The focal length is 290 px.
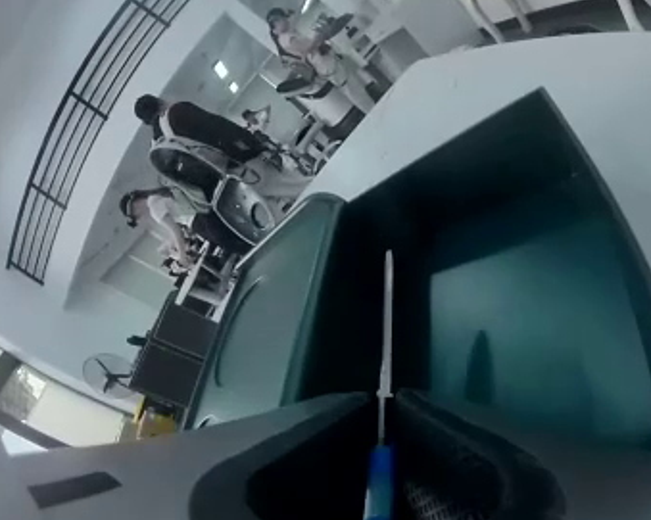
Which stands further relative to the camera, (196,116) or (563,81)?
(196,116)

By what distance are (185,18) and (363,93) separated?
8.496ft

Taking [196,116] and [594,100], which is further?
[196,116]

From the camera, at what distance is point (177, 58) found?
10.255ft

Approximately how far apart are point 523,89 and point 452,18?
252.7 cm

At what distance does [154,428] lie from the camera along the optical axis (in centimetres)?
266.1

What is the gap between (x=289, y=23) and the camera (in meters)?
2.225

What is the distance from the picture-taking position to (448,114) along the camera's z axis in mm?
277

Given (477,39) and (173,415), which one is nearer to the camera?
(477,39)

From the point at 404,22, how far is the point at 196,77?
3.531m

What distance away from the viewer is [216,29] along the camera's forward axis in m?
3.206

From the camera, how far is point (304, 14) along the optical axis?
221.02 inches

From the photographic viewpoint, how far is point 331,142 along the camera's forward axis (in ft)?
11.606

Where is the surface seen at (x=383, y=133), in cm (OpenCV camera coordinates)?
(8.1, -19.0, 40.2)

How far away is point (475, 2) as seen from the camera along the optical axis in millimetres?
1230

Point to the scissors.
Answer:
(375, 501)

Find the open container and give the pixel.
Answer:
[544, 307]

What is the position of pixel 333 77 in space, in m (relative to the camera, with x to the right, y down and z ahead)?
(0.017, -1.758, 2.517)

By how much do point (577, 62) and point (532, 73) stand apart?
0.044m
